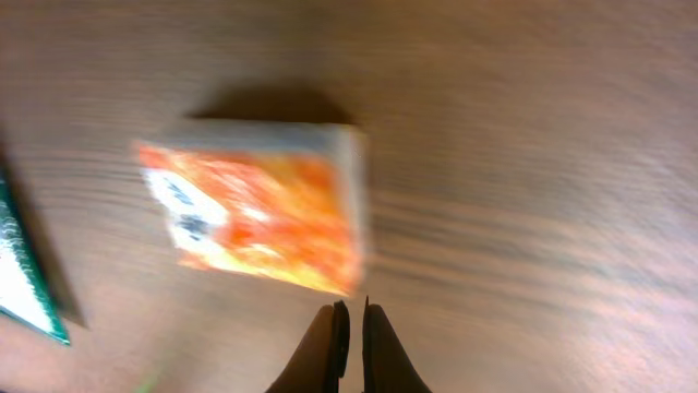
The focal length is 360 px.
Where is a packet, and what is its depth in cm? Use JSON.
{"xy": [255, 181], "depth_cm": 10.4}
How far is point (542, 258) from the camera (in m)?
0.118
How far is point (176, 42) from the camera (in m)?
0.123
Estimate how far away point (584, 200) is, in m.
0.105
